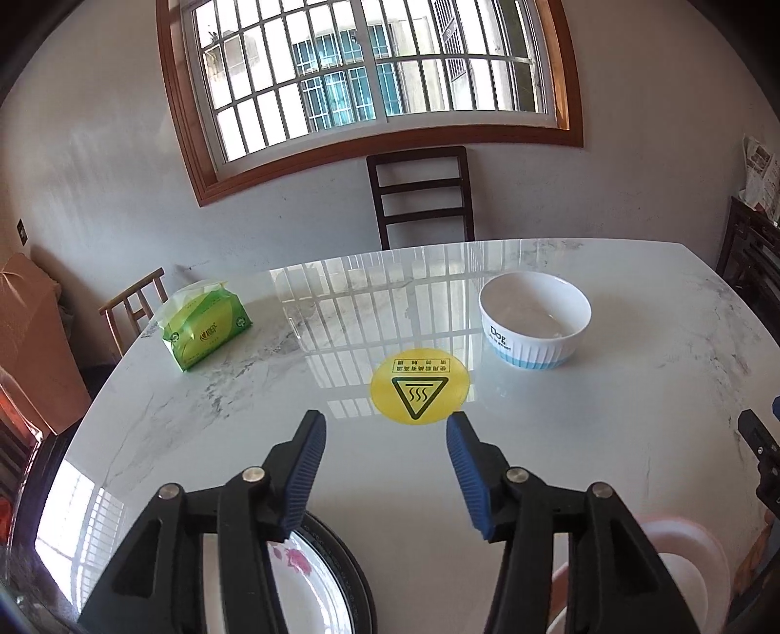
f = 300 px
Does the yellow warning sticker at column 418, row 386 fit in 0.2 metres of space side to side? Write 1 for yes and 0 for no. 1
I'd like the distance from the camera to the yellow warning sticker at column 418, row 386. 28.8 centimetres or so.
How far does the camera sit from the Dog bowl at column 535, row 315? The camera is 31.2 centimetres from the Dog bowl at column 535, row 315.
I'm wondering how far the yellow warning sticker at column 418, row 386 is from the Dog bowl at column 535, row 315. Close to 15.9 centimetres.
